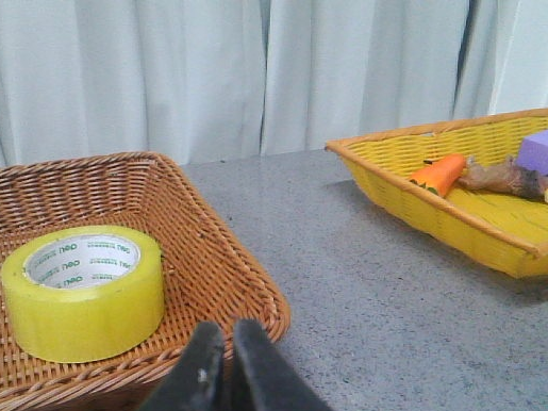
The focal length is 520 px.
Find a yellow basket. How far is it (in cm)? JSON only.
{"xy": [502, 236], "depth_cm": 41.0}
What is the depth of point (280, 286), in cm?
46.4
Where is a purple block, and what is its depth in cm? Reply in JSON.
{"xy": [542, 149], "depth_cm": 60.9}
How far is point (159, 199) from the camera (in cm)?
53.1
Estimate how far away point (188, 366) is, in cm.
8.8
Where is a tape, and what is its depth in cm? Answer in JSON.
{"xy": [100, 272], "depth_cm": 42.6}
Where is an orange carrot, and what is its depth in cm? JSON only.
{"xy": [435, 176], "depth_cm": 57.4}
